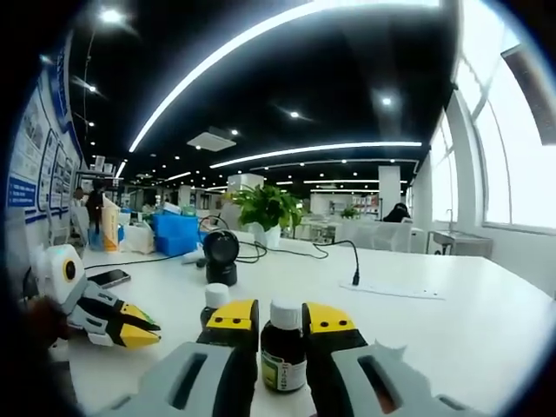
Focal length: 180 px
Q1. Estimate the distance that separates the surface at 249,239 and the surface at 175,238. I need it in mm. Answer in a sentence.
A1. The 3D distance between the surface at 249,239 and the surface at 175,238 comes to 602 mm.

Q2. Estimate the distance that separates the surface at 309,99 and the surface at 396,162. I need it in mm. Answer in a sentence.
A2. The 3D distance between the surface at 309,99 and the surface at 396,162 comes to 3416 mm.

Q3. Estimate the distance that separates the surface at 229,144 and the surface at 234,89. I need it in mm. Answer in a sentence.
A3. The 3D distance between the surface at 229,144 and the surface at 234,89 comes to 1787 mm.

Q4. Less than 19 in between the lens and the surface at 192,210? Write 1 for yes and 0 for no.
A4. 0

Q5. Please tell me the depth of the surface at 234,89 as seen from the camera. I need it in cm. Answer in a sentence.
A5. The camera is separated from the surface at 234,89 by 237.3 cm.

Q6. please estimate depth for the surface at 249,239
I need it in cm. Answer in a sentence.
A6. In camera coordinates, the surface at 249,239 has a depth of 115.0 cm.

